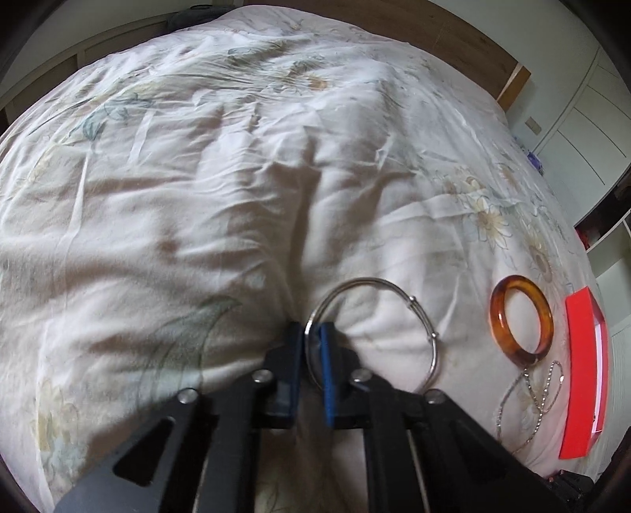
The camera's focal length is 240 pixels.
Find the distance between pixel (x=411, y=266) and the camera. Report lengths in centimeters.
13.1 centimeters
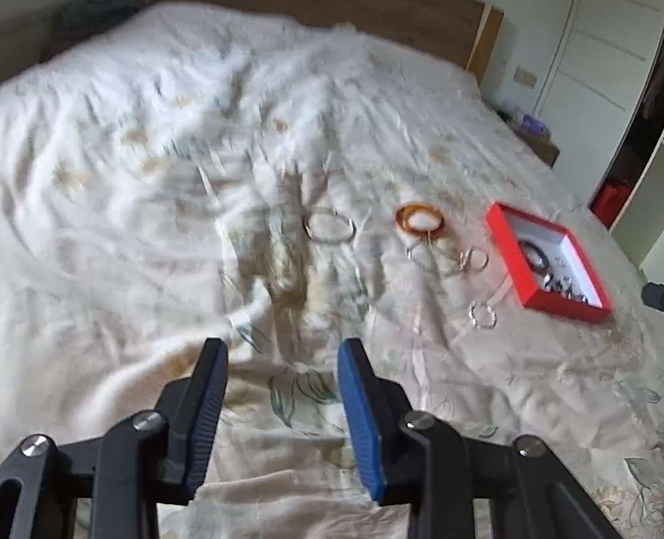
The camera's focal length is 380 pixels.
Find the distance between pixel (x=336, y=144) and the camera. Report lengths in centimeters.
68.8 centimeters
